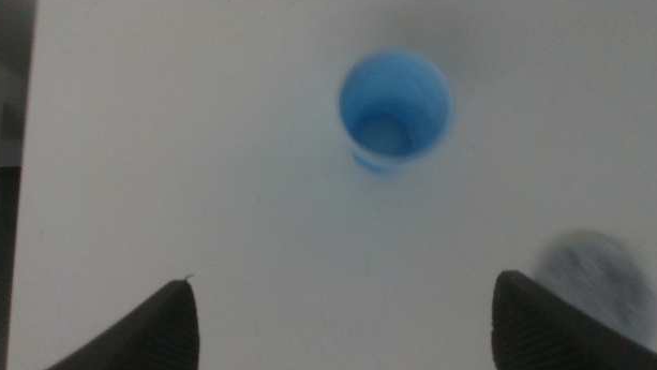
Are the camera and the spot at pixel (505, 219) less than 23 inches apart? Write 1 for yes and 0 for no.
1
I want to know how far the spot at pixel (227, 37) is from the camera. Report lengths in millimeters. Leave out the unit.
385
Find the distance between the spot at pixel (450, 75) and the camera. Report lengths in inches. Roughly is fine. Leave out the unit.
15
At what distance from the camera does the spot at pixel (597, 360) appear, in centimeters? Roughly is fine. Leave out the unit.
8
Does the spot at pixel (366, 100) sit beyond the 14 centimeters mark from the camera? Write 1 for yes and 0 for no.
1
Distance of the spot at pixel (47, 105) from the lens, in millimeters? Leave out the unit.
375
